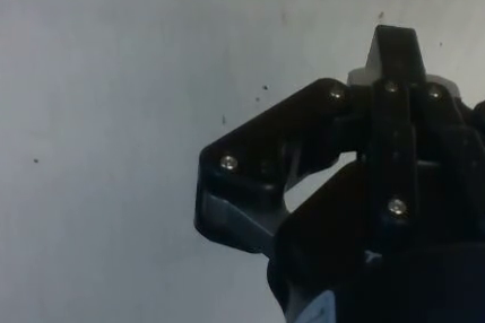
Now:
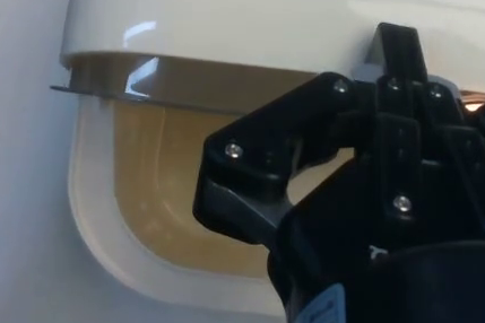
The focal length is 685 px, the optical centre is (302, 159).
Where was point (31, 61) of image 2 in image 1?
out of view
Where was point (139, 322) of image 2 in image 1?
[20, 1]
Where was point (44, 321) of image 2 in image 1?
out of view
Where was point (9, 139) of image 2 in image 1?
out of view
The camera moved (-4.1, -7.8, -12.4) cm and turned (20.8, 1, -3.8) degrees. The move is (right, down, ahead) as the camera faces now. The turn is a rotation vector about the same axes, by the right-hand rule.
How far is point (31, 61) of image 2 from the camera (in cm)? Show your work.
Same point in image 1: out of view, so can't triangulate
Depth by eye ≈ 52.6 cm
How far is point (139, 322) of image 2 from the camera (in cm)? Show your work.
Same point in image 1: (20, 1)
Lens distortion: small
Without the rotation = (20, 1) rotated by (-20.8, -1, 3.8) degrees = (15, 234)
Parallax in x = 15 - 139 = -124 px
Pixels from centre = 15 - 302 = -287 px
Depth = (focal length * move right - pixels from centre * move ahead) / parallax = (685 * (-4.1) - (-287) * (-12.4)) / (-124) = (-2808.5 - 3558.8) / (-124) = -6367.3 / (-124) = 51.3 cm
